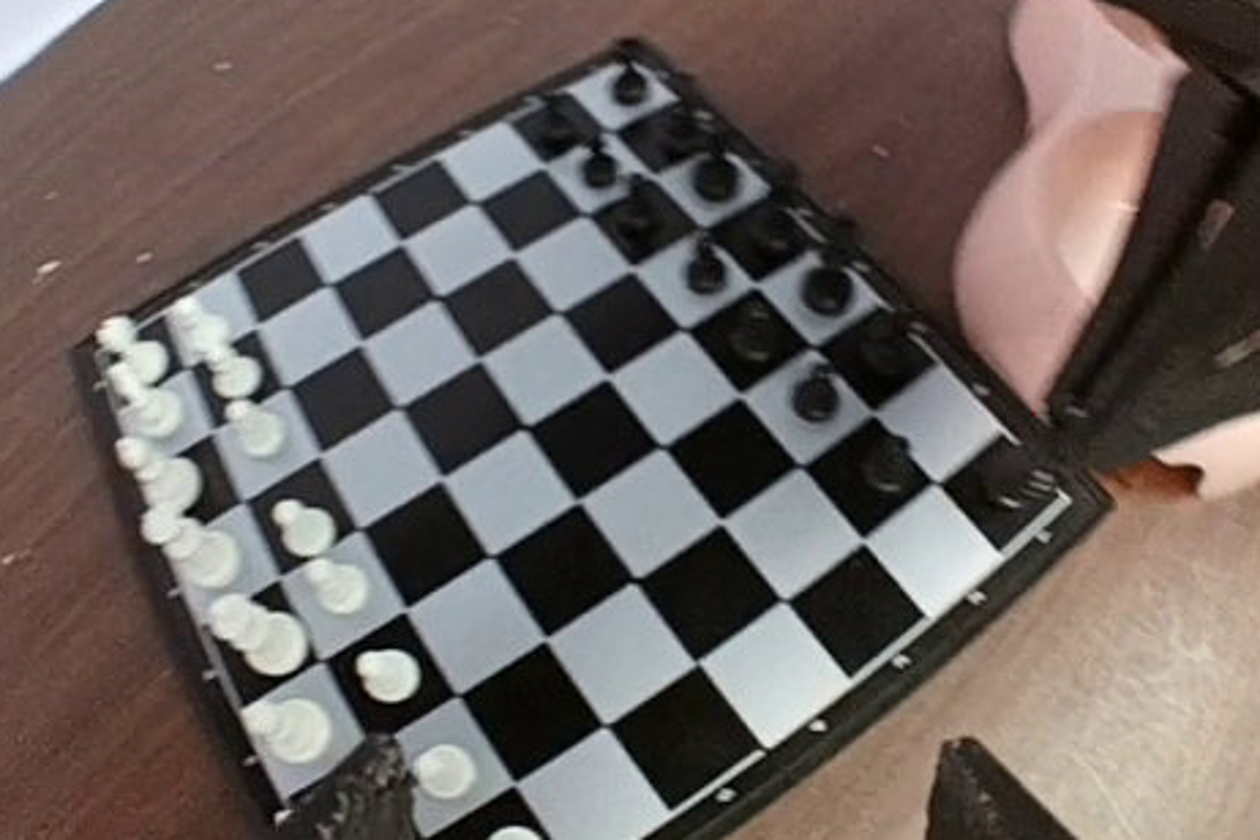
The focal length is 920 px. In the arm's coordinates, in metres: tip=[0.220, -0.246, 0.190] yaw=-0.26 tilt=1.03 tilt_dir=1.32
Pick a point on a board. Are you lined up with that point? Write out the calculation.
Board: pixel (653, 585)
Where the gripper would land if lowered straight down: (686, 837)
Gap right in the image ≈ -0.010 m
Gap up in the image ≈ 0.076 m
Image right, in the arm's axes = (cos(yaw), sin(yaw)) = (cos(-0.26), sin(-0.26)) = (0.966, -0.257)
Image up, in the arm's axes = (-sin(yaw), cos(yaw)) = (0.257, 0.966)
Move = gap right * image right + gap up * image up = -0.010 * (0.966, -0.257) + 0.076 * (0.257, 0.966) = (0.010, 0.076) m
Target = tip + move = (0.220, -0.246) + (0.010, 0.076) = (0.230, -0.170) m
Distance to move = sqrt(0.010^2 + 0.076^2) = 0.077 m
Lined up (within 0.02 m)? 0.077 >= 0.02, so no
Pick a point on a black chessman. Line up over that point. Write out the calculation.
Black chessman: pixel (707, 271)
Where the gripper would land if lowered straight down: (686, 837)
Gap right in the image ≈ 0.008 m
Gap up in the image ≈ 0.187 m
Image right, in the arm's axes = (cos(yaw), sin(yaw)) = (cos(-0.26), sin(-0.26)) = (0.966, -0.257)
Image up, in the arm's axes = (-sin(yaw), cos(yaw)) = (0.257, 0.966)
Move = gap right * image right + gap up * image up = 0.008 * (0.966, -0.257) + 0.187 * (0.257, 0.966) = (0.056, 0.179) m
Target = tip + move = (0.220, -0.246) + (0.056, 0.179) = (0.276, -0.067) m
Distance to move = sqrt(0.056^2 + 0.179^2) = 0.188 m
Already lined up (within 0.02 m)? 0.188 >= 0.02, so no
